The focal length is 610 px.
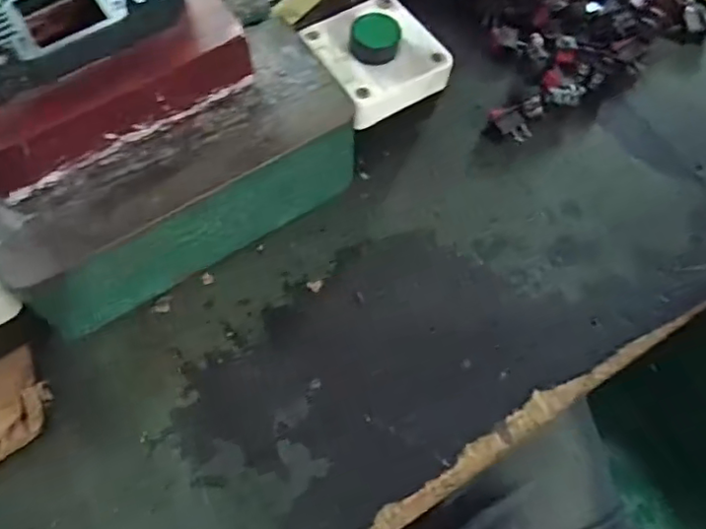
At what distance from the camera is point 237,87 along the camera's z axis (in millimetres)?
307

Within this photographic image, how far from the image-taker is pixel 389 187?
1.219 feet

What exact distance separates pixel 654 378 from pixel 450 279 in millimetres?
885

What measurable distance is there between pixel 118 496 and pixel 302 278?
14.5 cm

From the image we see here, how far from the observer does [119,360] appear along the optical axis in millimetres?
315

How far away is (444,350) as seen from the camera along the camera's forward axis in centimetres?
33.2

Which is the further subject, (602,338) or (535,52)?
(535,52)

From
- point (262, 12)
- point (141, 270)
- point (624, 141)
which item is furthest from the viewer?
point (624, 141)

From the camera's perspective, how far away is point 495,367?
32.7 cm

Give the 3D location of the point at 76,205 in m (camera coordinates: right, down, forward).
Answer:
(-0.134, -0.028, 0.280)

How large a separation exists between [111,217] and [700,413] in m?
1.059

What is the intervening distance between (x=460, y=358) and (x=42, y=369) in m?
0.222

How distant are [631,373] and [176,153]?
3.346ft

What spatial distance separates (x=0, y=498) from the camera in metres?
0.284

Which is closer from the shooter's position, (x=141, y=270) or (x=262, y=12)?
(x=141, y=270)

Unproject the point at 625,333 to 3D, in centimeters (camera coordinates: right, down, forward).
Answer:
(14.1, 3.6, 33.4)

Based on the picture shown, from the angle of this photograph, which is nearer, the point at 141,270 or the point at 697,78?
the point at 141,270

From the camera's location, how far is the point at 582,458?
1.509 ft

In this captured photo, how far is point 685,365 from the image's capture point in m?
1.042

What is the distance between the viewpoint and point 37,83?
10.25 inches

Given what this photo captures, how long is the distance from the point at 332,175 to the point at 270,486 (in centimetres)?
17.0

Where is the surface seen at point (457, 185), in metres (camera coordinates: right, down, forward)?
(0.062, -0.048, 0.370)

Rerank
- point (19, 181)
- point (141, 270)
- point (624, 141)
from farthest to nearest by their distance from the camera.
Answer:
point (624, 141)
point (141, 270)
point (19, 181)
